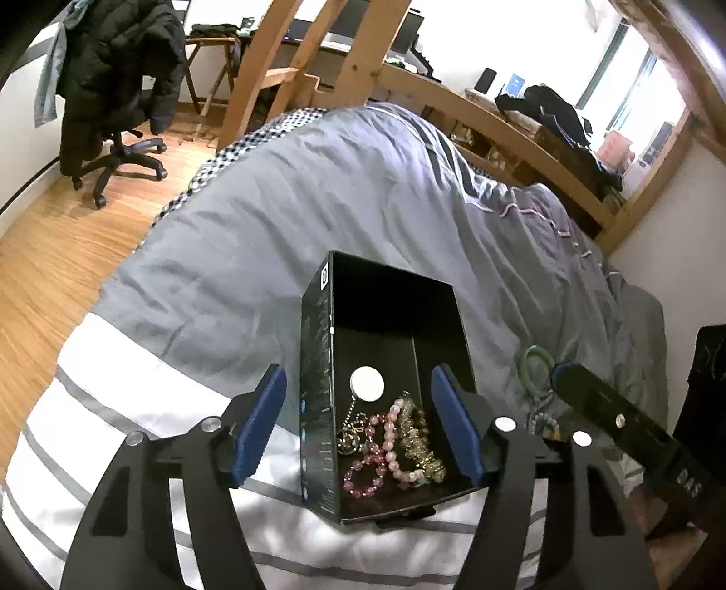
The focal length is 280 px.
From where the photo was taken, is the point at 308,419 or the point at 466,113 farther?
the point at 466,113

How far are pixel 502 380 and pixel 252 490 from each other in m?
0.268

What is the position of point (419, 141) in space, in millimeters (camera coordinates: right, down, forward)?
(105, -290, 439)

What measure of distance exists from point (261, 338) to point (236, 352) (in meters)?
0.023

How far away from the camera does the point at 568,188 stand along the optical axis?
69.3 centimetres

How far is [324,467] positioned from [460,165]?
598 mm

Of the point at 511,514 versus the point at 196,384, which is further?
the point at 196,384

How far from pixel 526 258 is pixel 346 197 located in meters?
0.327

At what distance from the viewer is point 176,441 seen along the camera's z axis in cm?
6.6

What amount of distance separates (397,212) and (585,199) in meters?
0.864

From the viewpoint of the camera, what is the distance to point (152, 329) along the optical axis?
134mm

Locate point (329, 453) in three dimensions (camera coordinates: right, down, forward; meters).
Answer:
(-0.017, 0.079, 0.133)

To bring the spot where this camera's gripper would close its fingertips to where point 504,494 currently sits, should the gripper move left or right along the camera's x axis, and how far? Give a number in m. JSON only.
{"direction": "right", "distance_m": 0.036}

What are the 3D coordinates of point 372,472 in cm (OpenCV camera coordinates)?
(0.9, 13.0, 18.8)

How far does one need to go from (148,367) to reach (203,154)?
1607 mm

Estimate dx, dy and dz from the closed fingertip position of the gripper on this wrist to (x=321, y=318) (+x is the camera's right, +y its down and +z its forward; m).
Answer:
(-0.025, -0.024, 0.050)

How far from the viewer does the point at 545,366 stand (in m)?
0.328

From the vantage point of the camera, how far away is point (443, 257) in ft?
1.132

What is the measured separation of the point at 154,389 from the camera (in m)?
0.121

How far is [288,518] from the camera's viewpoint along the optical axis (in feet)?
0.474

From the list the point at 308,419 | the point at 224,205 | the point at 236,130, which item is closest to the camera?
the point at 308,419

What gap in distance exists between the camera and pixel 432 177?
43.6 centimetres

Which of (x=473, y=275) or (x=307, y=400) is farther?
(x=473, y=275)

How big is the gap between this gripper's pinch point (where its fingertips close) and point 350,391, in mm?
96

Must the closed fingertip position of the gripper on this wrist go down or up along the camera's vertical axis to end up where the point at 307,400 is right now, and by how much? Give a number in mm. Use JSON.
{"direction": "down", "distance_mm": 30}

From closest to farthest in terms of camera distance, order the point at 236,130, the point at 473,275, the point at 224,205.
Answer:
the point at 224,205 → the point at 473,275 → the point at 236,130

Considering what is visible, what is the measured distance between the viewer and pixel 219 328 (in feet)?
0.546
